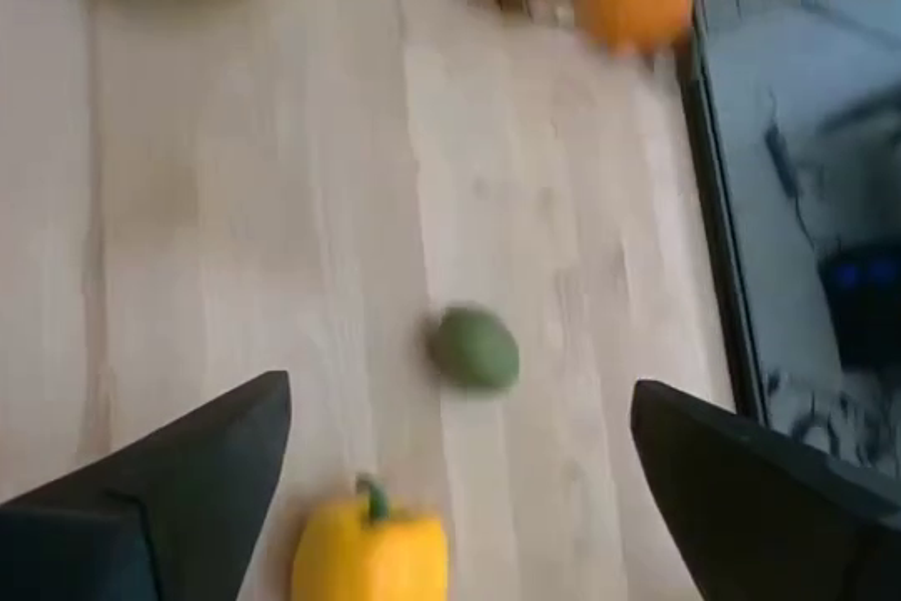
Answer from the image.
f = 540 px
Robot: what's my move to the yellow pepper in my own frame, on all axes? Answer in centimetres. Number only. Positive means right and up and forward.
-3.3, -13.7, 9.8
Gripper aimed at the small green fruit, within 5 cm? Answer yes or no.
no
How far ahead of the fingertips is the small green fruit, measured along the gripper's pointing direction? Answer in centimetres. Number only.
19.8
